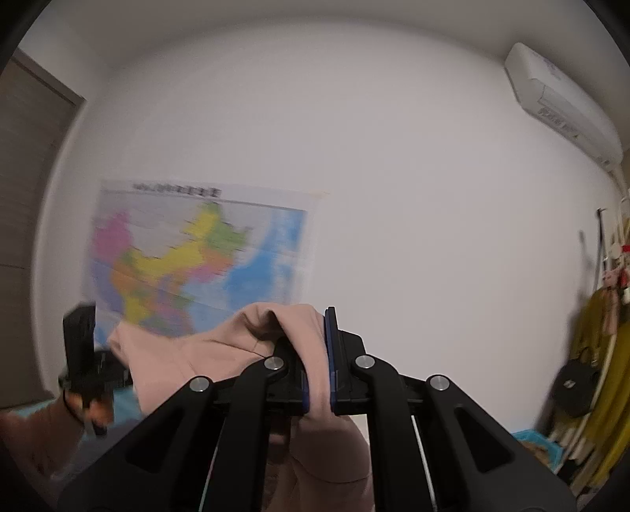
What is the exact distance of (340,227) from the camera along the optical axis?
559mm

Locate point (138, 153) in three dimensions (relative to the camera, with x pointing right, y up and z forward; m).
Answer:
(-0.675, 0.385, 0.679)

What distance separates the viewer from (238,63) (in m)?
0.677

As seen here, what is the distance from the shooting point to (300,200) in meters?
0.578

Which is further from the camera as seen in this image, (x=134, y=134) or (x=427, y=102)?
(x=134, y=134)

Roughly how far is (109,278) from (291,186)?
2.332 ft

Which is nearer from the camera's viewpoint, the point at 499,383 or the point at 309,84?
the point at 499,383

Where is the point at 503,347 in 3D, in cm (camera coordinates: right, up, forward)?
(50.6, -25.1, 47.1)

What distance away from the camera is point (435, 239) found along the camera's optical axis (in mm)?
531

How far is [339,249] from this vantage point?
1.811ft

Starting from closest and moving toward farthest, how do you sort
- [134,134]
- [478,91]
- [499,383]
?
[499,383], [478,91], [134,134]

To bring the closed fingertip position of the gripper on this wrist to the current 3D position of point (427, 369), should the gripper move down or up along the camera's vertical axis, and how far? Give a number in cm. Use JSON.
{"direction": "down", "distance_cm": 23.5}

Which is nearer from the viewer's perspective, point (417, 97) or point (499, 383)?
point (499, 383)

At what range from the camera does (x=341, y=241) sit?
554 mm

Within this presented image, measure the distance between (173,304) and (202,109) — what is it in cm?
64.2

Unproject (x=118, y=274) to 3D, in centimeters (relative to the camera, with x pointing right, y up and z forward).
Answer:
(-65.9, -6.9, 61.3)

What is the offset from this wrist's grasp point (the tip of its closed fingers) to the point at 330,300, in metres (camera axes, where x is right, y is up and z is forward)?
(0.034, -0.067, 0.407)

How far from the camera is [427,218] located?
53.9cm

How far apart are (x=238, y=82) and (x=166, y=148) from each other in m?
0.339

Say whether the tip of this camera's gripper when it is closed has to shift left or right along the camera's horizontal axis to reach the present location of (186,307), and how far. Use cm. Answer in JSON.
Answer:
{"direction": "left", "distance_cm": 34.2}

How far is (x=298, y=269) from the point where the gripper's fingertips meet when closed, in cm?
42.8

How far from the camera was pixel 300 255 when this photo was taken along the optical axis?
560 millimetres

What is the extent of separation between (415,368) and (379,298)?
0.632ft

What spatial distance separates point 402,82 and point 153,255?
93.2 cm

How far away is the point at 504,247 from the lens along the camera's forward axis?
0.506 metres

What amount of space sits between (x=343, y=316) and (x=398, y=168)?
384 millimetres

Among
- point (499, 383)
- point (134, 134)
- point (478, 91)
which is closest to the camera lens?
point (499, 383)
